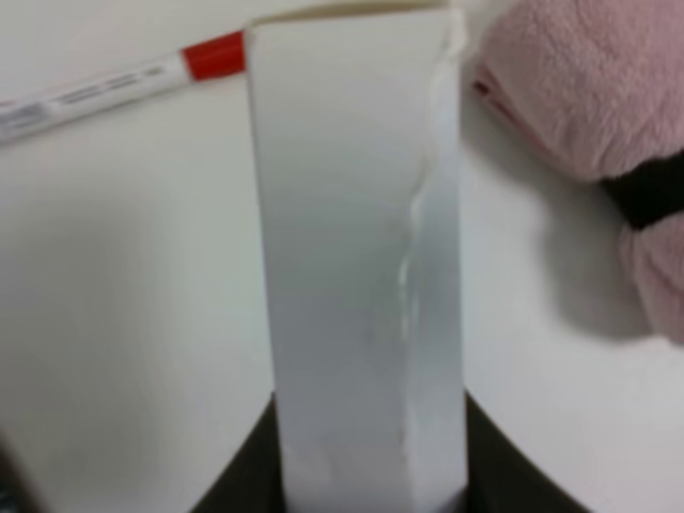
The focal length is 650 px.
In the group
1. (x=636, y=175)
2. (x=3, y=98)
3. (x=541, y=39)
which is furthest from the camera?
(x=3, y=98)

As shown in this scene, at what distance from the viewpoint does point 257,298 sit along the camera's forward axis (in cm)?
29.4

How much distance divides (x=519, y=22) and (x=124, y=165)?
176 millimetres

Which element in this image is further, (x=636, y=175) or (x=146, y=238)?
(x=146, y=238)

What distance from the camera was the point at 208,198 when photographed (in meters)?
0.29

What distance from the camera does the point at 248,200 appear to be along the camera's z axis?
293 mm

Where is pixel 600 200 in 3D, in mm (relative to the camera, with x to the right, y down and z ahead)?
(116, -28, 301)

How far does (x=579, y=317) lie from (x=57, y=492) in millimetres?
248

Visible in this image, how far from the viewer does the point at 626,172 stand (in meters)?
0.25

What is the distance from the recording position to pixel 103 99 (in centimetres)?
28.8

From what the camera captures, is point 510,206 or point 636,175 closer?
point 636,175

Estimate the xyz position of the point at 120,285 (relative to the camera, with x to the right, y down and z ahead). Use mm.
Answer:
(-101, 11, 291)

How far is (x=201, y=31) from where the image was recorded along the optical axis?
11.20 inches

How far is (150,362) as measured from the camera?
292mm

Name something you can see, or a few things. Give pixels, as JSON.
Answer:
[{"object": "box", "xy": [359, 247]}]

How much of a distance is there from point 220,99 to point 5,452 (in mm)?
182

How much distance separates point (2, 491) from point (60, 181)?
0.14m

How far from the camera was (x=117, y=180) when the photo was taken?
0.29m
